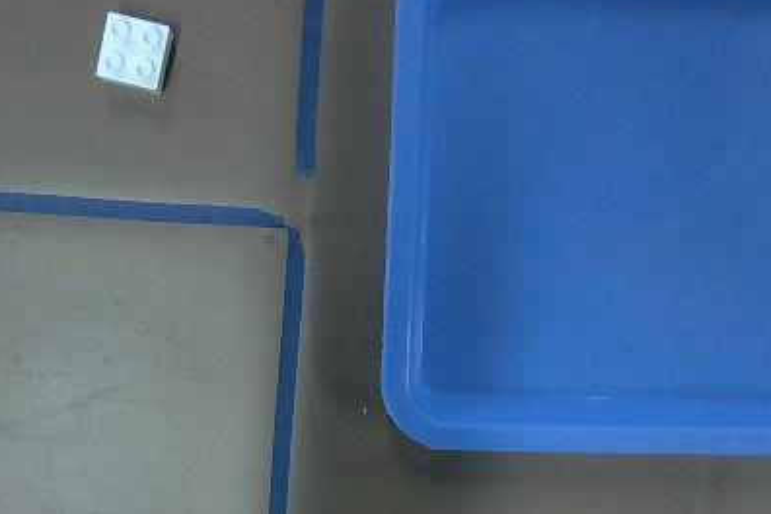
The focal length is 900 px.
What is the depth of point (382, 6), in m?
0.465
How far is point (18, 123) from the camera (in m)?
0.479
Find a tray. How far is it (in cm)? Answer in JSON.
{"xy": [625, 252], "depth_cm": 48.4}
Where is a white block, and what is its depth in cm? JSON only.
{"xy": [133, 61], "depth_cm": 46.2}
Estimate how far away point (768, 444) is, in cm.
47.4
